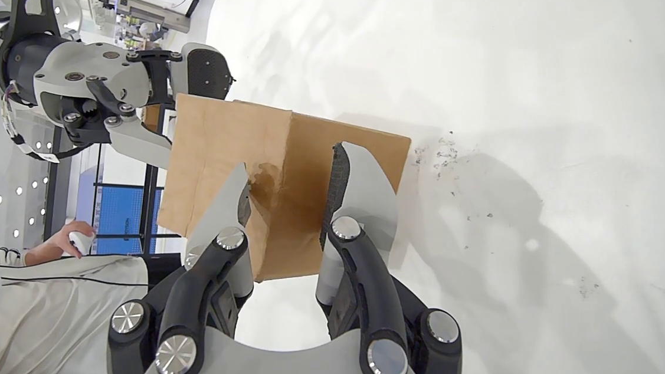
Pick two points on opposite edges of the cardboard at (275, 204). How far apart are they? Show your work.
Real span ≈ 7.8 cm
Edges: (259, 282), (296, 112)
Span in the image = sqrt((296 - 259)^2 + (282 - 112)^2) = 174 px
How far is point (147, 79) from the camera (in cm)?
23.7
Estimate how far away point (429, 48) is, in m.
0.156
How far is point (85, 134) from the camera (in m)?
0.185
